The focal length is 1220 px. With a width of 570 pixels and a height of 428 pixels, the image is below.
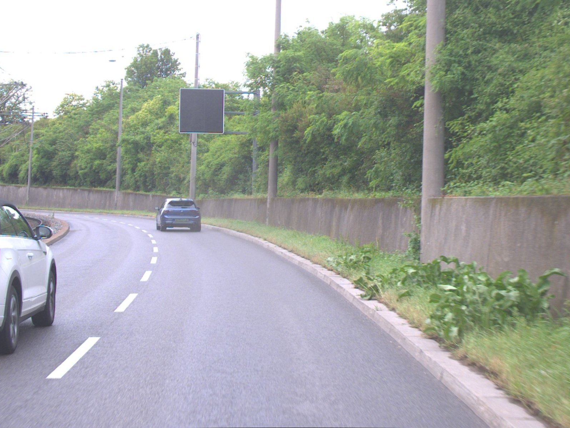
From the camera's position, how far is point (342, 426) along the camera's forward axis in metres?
8.30

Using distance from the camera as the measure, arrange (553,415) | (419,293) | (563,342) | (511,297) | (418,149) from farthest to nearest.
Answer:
(418,149), (419,293), (511,297), (563,342), (553,415)

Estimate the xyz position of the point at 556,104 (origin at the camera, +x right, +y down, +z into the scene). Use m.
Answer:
(3.55, -1.42, 15.92)

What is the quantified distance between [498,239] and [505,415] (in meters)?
7.94

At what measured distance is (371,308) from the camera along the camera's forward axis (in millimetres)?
16491

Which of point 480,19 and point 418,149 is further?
point 418,149

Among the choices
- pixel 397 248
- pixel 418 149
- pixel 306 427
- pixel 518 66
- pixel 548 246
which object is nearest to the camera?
pixel 306 427

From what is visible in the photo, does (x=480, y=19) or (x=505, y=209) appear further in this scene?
(x=480, y=19)

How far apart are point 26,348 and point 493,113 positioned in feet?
35.9

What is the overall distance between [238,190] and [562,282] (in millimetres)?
58660

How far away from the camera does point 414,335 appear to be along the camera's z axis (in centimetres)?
1263

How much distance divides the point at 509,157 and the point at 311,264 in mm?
8855

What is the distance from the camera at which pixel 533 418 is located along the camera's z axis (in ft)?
26.5

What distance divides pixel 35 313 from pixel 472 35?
10.9 m

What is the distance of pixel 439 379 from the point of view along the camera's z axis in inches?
408

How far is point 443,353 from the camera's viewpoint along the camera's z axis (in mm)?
11330

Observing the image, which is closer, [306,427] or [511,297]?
[306,427]

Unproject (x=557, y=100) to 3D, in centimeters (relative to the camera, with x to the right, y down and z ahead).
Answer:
(356, -147, 1590)

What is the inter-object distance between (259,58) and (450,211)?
30313mm

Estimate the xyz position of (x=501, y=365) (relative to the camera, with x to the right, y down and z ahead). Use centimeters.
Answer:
(171, 118, 962)

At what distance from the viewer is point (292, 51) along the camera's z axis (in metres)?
49.5

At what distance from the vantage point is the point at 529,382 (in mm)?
8636

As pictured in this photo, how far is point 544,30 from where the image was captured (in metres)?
20.6
